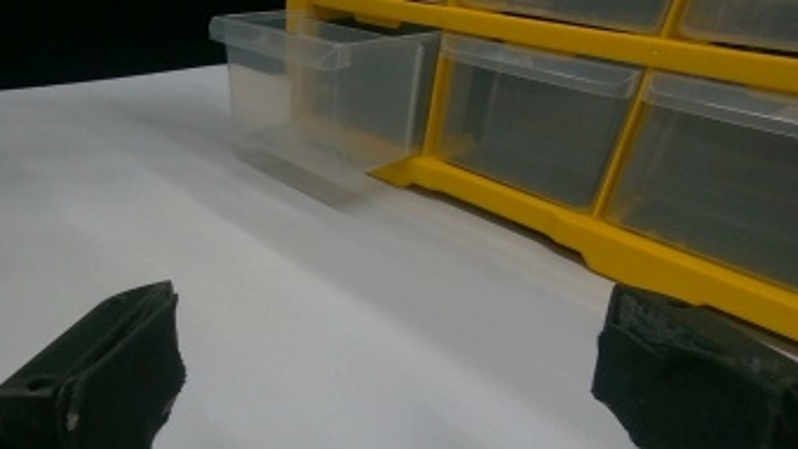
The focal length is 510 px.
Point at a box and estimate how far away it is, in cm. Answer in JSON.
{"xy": [538, 104], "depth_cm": 28.9}
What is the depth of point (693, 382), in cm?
7.0
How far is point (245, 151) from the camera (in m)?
0.41
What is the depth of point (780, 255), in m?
0.23
